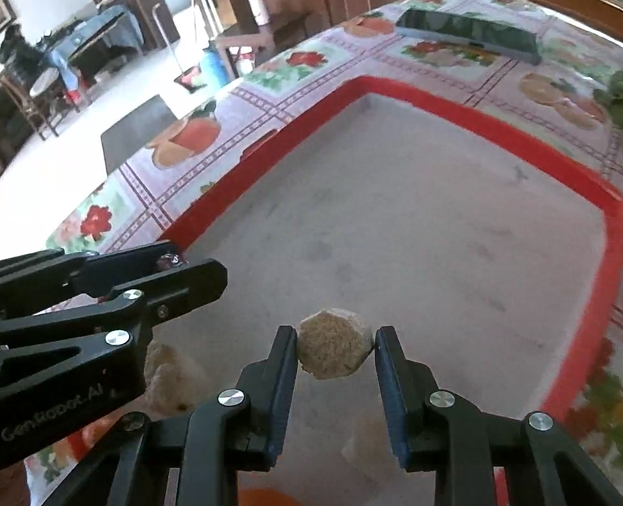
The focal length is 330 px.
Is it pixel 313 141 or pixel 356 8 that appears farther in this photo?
pixel 356 8

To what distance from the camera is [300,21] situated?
114.7 centimetres

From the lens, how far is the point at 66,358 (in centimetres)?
6.7

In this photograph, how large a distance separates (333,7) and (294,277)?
4.540 ft

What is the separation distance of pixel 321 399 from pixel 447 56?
31.2 cm

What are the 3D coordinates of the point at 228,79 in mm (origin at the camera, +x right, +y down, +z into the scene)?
(-411, -837, 1420)

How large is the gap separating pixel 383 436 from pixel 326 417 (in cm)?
2.7

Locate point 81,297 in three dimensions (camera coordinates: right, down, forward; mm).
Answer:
(-156, 30, 184)

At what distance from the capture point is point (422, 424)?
7.0 cm

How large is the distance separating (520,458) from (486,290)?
101 millimetres

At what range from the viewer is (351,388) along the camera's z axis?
0.138 meters

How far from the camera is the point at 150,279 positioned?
113mm

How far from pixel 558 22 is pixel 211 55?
1538 millimetres

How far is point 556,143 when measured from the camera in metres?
0.184

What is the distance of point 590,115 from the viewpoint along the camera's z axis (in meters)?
0.191

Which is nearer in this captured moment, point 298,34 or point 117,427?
point 117,427

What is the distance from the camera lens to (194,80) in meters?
1.838

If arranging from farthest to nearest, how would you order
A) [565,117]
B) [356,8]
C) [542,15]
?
[356,8] > [542,15] > [565,117]

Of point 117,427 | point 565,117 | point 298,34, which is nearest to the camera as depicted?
point 117,427

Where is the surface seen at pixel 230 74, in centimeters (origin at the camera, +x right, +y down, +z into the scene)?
(-39.8, -84.5, 138.1)

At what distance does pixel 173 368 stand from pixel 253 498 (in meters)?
0.065

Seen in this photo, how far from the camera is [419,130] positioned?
0.207 m

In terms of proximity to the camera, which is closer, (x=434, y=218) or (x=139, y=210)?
(x=434, y=218)
